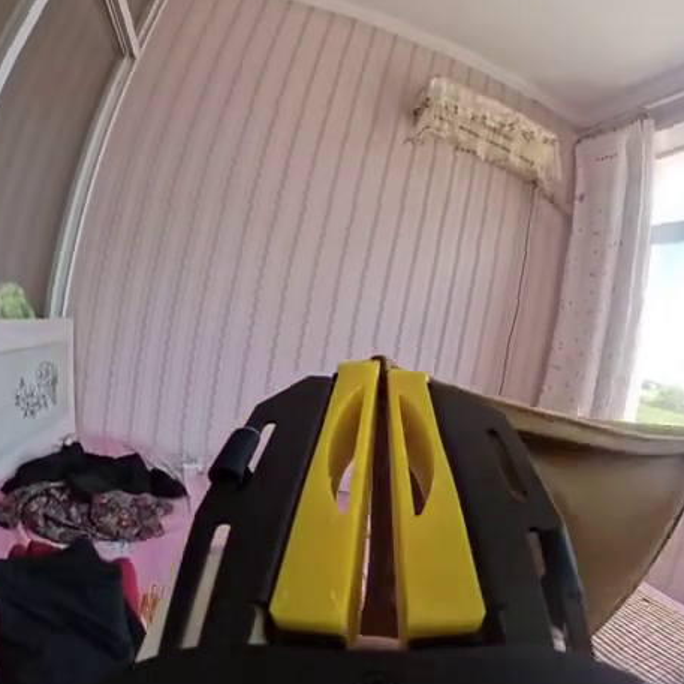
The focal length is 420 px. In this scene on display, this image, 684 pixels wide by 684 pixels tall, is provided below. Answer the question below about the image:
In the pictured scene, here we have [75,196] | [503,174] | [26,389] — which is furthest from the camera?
[503,174]

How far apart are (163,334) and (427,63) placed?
1.98 meters

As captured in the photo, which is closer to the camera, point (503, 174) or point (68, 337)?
point (68, 337)

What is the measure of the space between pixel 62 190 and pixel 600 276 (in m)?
2.81

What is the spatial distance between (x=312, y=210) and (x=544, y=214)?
4.701 ft

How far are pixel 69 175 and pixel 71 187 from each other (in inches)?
2.30

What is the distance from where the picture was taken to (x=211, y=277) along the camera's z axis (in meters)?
1.87

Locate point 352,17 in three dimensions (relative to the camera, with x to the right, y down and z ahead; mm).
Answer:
(6, -1758, 1913)

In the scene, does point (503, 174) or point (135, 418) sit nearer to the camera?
point (135, 418)

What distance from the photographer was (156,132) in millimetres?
1736

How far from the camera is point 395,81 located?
201.8cm

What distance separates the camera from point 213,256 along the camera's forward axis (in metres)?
1.86

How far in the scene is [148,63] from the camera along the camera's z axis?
5.515ft

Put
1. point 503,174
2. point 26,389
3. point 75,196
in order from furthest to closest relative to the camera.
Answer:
point 503,174 → point 75,196 → point 26,389

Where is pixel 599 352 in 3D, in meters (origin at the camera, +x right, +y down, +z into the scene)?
(1.447, 0.046, 2.098)

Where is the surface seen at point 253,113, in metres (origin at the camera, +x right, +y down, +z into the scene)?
(-0.440, -1.086, 1.844)

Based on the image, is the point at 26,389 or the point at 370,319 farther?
the point at 370,319

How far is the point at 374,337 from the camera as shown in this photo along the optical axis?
210.1 cm

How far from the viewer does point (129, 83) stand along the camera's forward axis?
5.478 feet

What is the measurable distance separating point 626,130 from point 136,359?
301.4 cm

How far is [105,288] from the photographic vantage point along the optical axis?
174.5 cm

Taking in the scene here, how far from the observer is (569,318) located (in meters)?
2.29

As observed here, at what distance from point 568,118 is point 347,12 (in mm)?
1567
